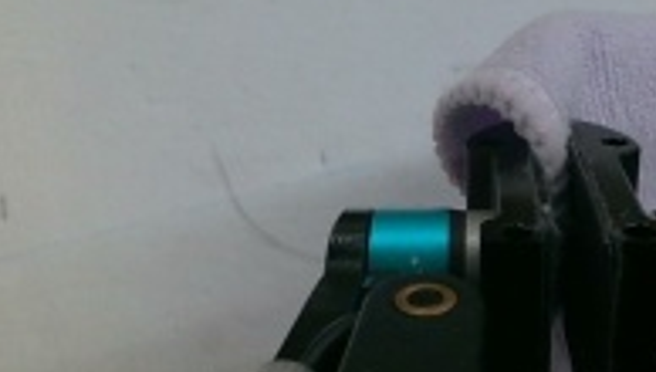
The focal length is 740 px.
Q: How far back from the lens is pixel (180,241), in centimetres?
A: Close to 16.3 cm.
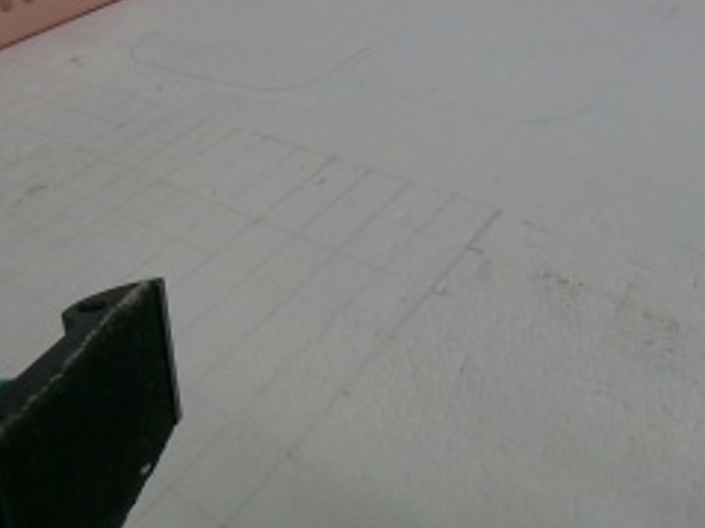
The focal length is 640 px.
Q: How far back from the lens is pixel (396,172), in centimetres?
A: Close to 26.1 cm.
